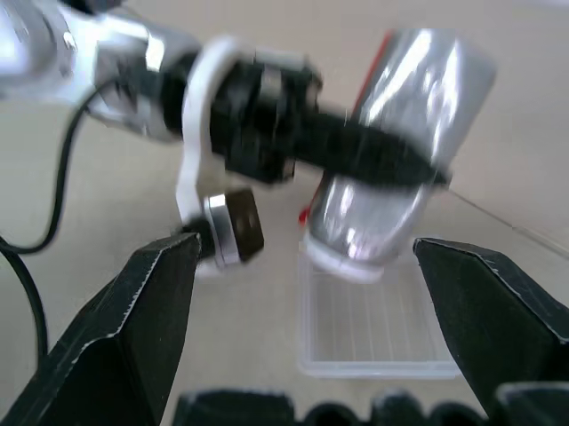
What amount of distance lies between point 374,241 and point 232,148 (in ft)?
0.260

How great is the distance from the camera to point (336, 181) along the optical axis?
16.5cm

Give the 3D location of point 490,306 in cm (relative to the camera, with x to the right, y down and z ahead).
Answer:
(4.3, 1.9, 7.1)

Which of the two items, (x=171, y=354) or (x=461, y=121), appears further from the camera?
(x=461, y=121)

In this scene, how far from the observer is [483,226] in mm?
296

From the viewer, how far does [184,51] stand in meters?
0.169

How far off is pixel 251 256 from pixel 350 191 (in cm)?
5.7

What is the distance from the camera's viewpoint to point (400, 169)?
14.7cm

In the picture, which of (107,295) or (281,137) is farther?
(281,137)

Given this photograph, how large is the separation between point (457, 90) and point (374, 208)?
0.196 ft

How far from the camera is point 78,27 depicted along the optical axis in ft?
0.599

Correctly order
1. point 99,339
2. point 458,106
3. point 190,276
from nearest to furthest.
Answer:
1. point 99,339
2. point 190,276
3. point 458,106

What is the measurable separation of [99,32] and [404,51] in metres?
0.153

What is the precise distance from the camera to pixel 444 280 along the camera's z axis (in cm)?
8.8

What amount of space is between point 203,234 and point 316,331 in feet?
0.446

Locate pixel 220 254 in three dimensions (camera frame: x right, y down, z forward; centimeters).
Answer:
(-2.7, 1.9, 16.5)

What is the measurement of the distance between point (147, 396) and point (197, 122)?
0.380 ft

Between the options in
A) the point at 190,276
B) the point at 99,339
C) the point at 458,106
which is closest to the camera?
the point at 99,339

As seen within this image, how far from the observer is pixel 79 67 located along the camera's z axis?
188 mm

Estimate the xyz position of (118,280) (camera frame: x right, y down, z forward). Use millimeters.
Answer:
(-31, 13, 68)

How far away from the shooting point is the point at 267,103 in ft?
0.498

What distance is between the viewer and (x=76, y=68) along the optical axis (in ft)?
0.619
